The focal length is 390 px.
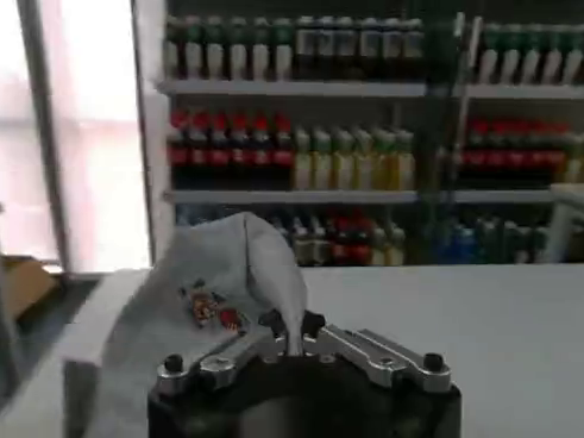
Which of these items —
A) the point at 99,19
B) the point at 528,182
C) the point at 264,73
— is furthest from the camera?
the point at 99,19

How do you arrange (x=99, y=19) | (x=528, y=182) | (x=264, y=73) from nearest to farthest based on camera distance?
(x=264, y=73) < (x=528, y=182) < (x=99, y=19)

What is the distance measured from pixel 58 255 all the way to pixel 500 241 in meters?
2.082

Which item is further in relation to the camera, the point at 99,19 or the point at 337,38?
the point at 99,19

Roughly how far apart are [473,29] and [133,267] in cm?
186.3

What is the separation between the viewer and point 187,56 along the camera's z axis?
124.5 centimetres

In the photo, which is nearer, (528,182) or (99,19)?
(528,182)

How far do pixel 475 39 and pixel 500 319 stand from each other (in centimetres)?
93.9

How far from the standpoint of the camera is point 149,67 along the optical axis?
49.78 inches

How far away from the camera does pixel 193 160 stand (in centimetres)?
131.6

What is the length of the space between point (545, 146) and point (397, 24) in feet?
2.268

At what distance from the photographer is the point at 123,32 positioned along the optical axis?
5.699 ft

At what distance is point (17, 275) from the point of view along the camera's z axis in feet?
5.700

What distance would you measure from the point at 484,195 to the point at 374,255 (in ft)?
1.434

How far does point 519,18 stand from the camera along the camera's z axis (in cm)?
161.7

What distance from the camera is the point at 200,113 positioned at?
147.3cm

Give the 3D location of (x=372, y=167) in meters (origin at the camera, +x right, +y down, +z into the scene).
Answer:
(0.279, -0.180, 1.395)

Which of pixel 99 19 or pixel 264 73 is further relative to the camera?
pixel 99 19

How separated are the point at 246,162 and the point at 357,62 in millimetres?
500

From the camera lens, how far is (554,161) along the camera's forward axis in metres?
1.461

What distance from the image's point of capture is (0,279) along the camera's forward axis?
975 mm

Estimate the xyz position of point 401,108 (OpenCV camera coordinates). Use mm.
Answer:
(458, -464, 1692)

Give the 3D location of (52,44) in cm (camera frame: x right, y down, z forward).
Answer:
(-109.0, -79.4, 171.7)
